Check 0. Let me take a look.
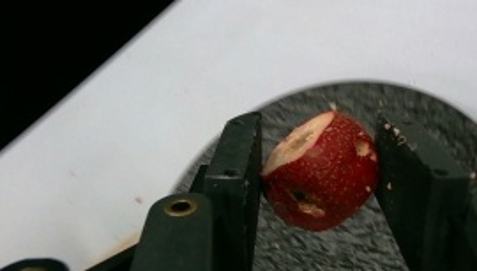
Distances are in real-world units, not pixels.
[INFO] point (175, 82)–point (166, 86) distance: 11 mm
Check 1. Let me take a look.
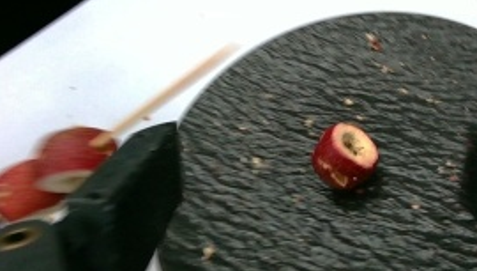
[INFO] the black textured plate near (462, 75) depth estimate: 189 mm
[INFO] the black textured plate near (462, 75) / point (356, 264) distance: 113 mm
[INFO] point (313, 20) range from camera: 290 mm
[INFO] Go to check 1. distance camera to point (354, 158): 174 mm
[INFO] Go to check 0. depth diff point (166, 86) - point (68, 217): 54 mm
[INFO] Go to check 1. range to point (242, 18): 327 mm
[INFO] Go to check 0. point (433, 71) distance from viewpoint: 252 mm
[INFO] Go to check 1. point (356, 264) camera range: 164 mm
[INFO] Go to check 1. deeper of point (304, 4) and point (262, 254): point (304, 4)
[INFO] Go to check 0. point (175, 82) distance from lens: 409 mm
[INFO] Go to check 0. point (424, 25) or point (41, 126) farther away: point (41, 126)
